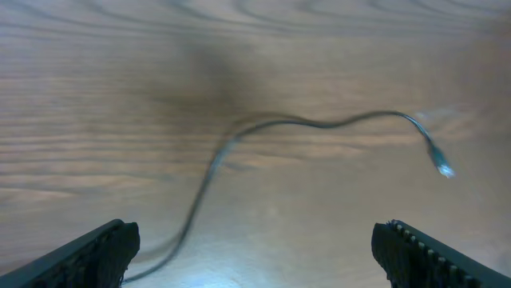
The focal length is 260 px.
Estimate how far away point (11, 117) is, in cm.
28.0
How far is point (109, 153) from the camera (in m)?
0.293
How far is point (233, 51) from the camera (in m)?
0.363
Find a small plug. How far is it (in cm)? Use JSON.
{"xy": [439, 159], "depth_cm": 39.6}
